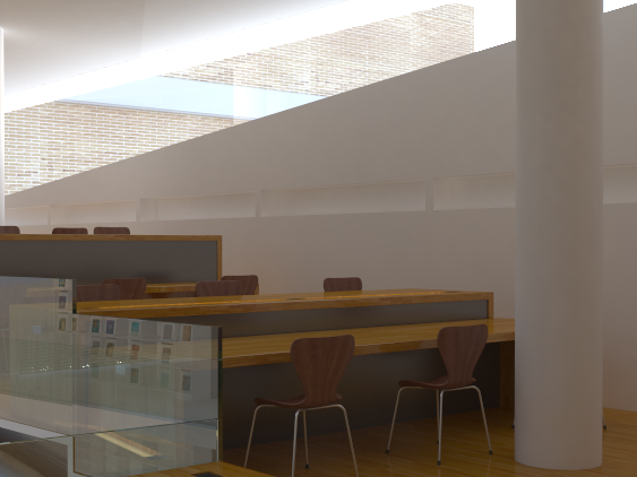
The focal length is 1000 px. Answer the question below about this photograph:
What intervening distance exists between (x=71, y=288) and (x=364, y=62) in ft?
15.3

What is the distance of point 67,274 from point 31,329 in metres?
2.88

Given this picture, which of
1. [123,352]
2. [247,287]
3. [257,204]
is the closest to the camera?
[123,352]

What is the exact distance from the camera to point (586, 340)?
501 cm

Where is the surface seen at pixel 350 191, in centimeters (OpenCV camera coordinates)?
(28, -42, 909)

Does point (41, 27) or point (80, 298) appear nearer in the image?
point (80, 298)

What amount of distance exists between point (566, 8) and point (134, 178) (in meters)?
7.24

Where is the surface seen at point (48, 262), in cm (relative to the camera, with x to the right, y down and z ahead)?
(-213, 19, 778)

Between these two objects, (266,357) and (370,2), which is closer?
(266,357)

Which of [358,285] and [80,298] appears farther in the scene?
[358,285]

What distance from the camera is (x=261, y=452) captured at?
17.4 feet

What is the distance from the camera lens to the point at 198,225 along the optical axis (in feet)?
34.4

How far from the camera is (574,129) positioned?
500 centimetres

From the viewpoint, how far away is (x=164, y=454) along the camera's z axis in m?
3.89

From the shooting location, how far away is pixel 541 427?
5.02m

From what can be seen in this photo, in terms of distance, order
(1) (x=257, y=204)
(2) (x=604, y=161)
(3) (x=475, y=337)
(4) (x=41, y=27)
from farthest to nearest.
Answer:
(4) (x=41, y=27), (1) (x=257, y=204), (2) (x=604, y=161), (3) (x=475, y=337)

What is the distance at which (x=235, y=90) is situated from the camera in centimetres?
1020

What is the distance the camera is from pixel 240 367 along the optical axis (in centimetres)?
543

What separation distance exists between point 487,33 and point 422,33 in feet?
2.18

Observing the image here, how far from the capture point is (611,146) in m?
6.90

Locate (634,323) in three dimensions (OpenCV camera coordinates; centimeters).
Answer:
(208, 57, 677)

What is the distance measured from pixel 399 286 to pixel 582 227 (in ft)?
11.2

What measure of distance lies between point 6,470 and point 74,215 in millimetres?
9738
